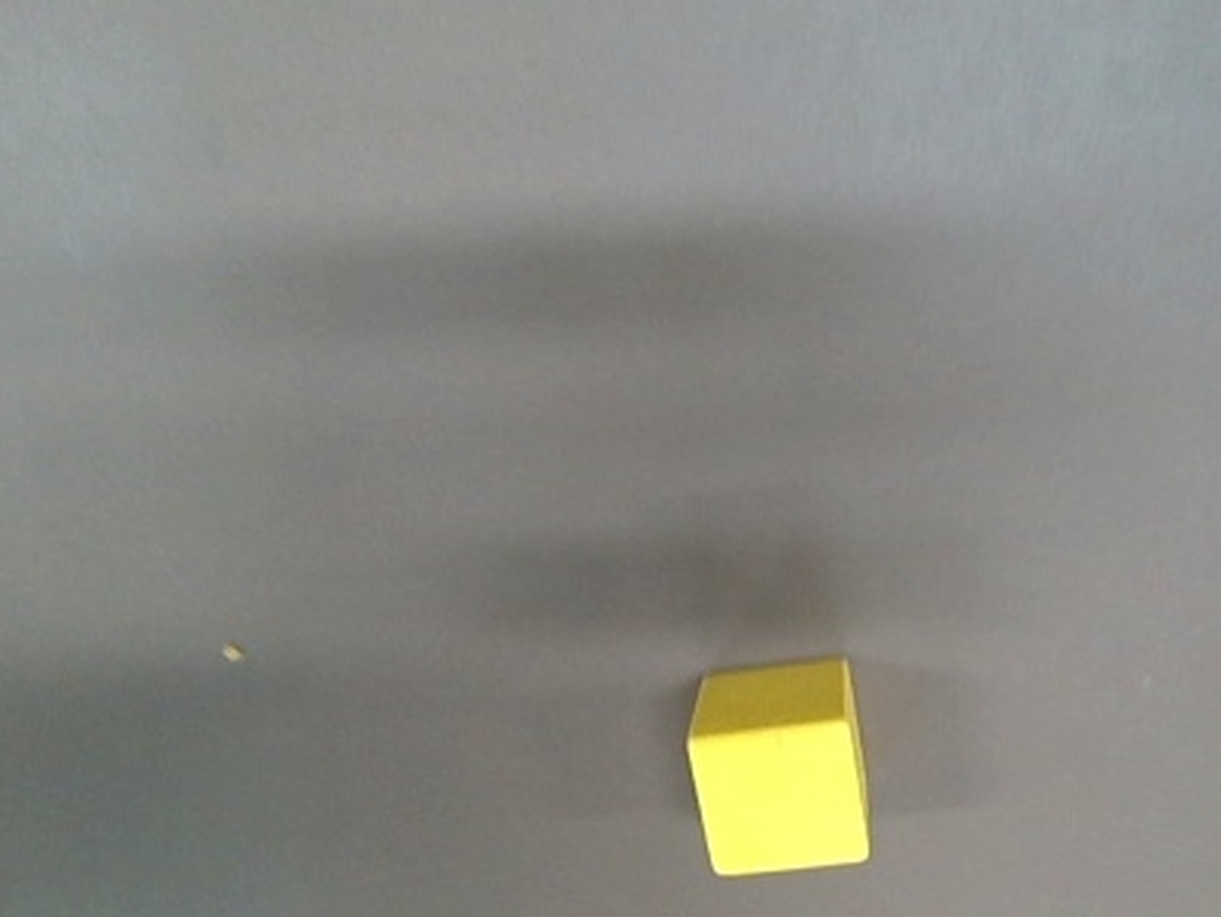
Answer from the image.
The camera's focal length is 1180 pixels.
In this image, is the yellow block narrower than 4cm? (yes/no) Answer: No.
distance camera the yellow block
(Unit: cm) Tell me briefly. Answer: Approximately 36.5cm.
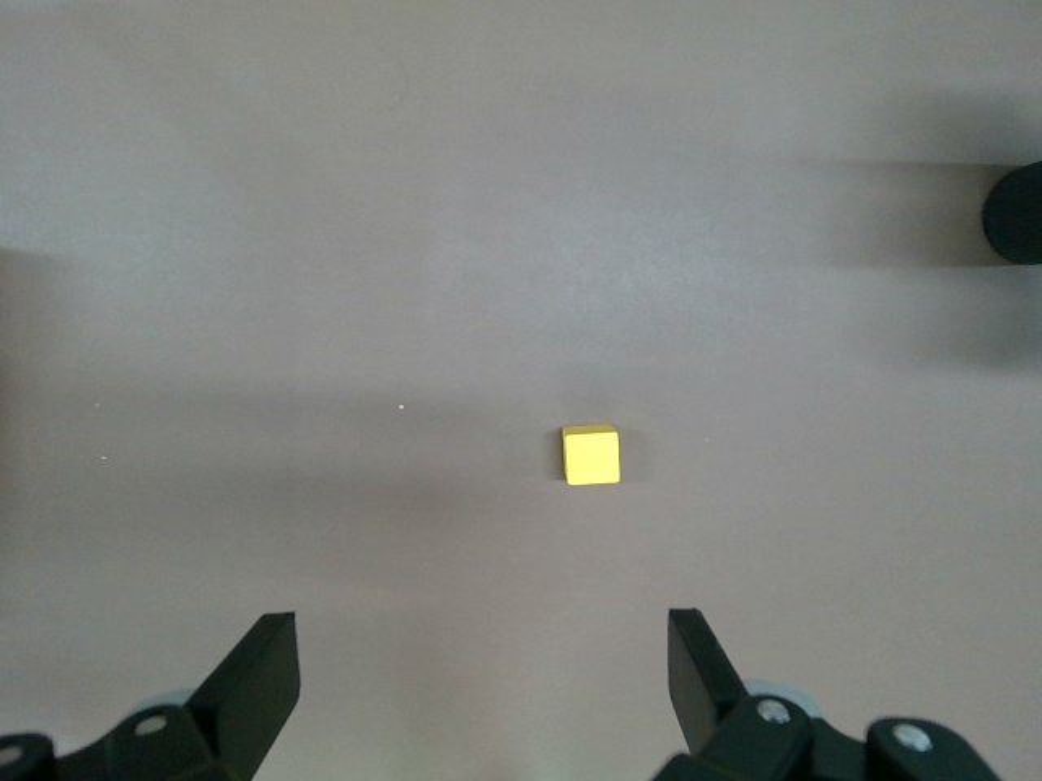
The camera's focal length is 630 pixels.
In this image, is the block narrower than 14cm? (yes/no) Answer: Yes.
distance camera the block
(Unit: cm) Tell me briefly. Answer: Approximately 60.1cm.
